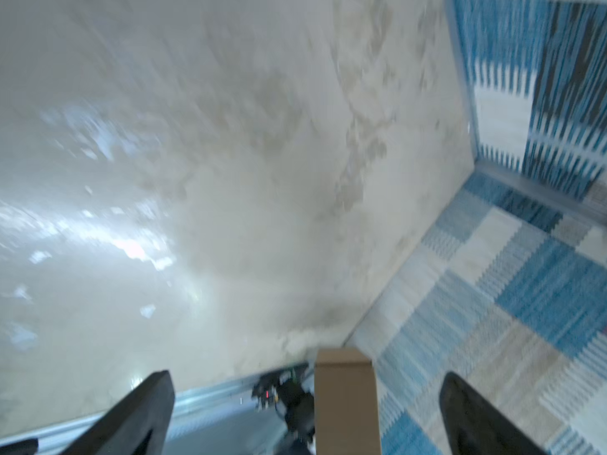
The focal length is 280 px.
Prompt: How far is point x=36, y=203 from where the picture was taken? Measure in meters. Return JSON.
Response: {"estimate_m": 0.224}

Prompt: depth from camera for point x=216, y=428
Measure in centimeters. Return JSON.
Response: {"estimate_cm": 65.9}

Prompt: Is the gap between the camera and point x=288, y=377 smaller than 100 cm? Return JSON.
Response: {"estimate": true}

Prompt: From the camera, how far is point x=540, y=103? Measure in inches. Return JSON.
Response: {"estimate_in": 20.2}

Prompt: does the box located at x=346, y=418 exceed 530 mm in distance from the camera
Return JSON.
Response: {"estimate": false}

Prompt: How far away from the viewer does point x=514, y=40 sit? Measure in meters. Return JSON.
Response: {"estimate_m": 0.429}

